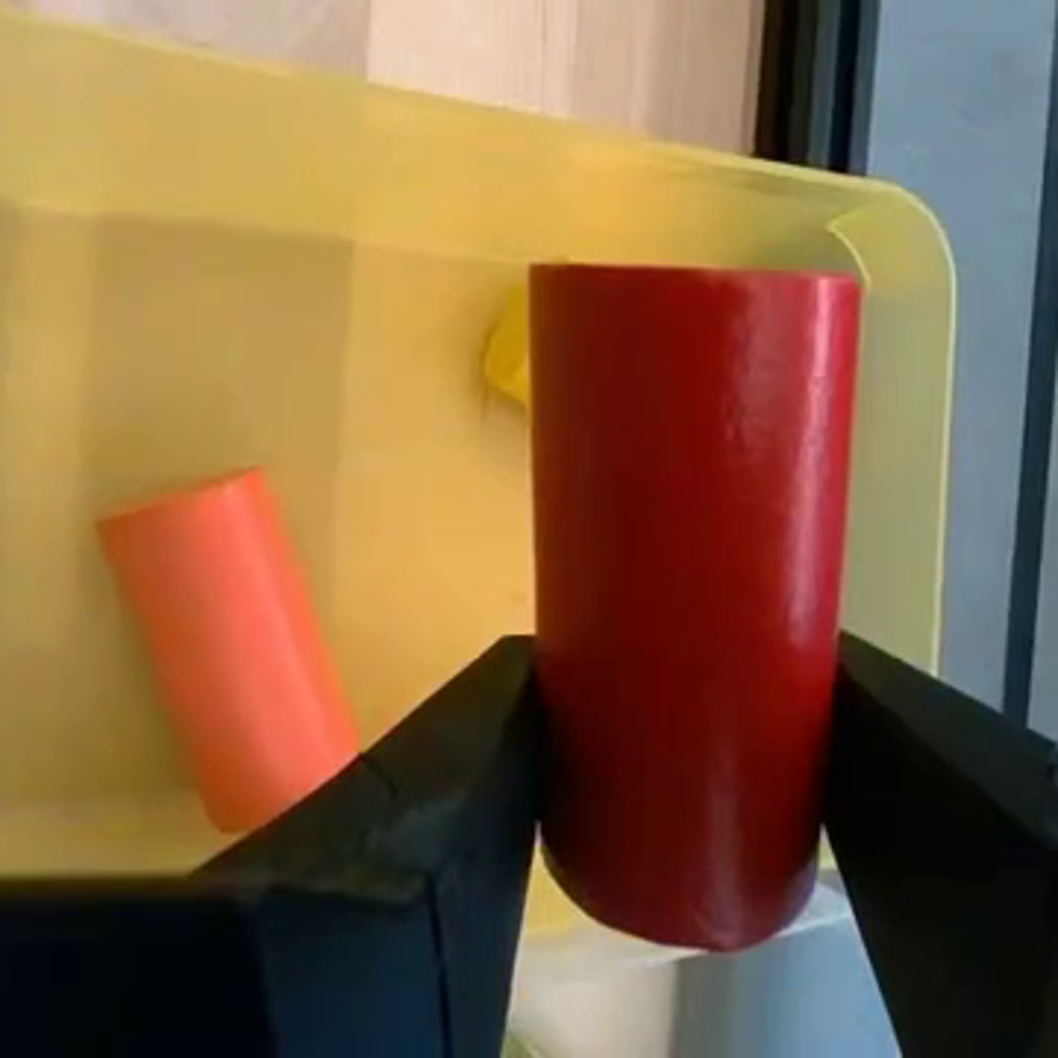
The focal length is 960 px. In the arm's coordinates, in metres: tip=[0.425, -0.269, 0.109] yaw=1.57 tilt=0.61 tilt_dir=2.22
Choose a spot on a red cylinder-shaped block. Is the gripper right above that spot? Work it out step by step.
Red cylinder-shaped block: pixel (695, 559)
Going straight down, the gripper lands at: (377, 613)
Gap right in the picture ≈ -0.014 m (as if seen from straight overhead; perspective puts the point's pixel right of the landing spot)
Gap up in the picture ≈ 0.016 m
Picture right, in the arm's axes = (cos(yaw), sin(yaw)) = (cos(1.57), sin(1.57)) = (0.001, 1.000)
Picture up, in the arm's axes = (-sin(yaw), cos(yaw)) = (-1.000, 0.001)
Move = gap right × picture right + gap up × picture up = -0.014 × (0.001, 1.000) + 0.016 × (-1.000, 0.001) = (-0.016, -0.014) m
Target = tip + move = (0.425, -0.269) + (-0.016, -0.014) = (0.409, -0.283) m
Length of the move = √((-0.016)² + (-0.014)²) = 0.021 m
Lined up (within 0.02 m)? 0.021 ≥ 0.02, so no
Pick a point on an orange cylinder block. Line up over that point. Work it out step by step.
Orange cylinder block: pixel (236, 662)
Going straight down, the gripper lands at: (377, 613)
Gap right in the picture ≈ -0.034 m
Gap up in the picture ≈ -0.004 m
Picture right, in the arm's axes = (cos(yaw), sin(yaw)) = (cos(1.57), sin(1.57)) = (0.001, 1.000)
Picture up, in the arm's axes = (-sin(yaw), cos(yaw)) = (-1.000, 0.001)
Move = gap right × picture right + gap up × picture up = -0.034 × (0.001, 1.000) + (-0.004) × (-1.000, 0.001) = (0.004, -0.034) m
Target = tip + move = (0.425, -0.269) + (0.004, -0.034) = (0.429, -0.303) m
Length of the move = √(0.004² + (-0.034)²) = 0.034 m
Already lined up (within 0.02 m)? 0.034 ≥ 0.02, so no
